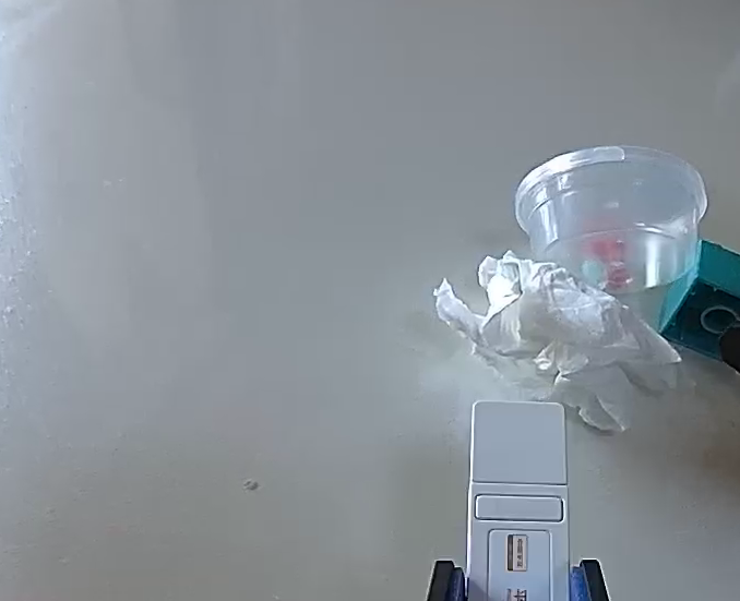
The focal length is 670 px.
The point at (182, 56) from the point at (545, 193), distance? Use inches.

8.0 in.

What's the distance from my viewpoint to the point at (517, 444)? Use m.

0.128 m.

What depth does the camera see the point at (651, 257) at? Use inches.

7.3 in.

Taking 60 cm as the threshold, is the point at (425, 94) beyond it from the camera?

No.

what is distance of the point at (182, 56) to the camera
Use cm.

30.5 cm.

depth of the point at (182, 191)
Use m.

0.243 m.

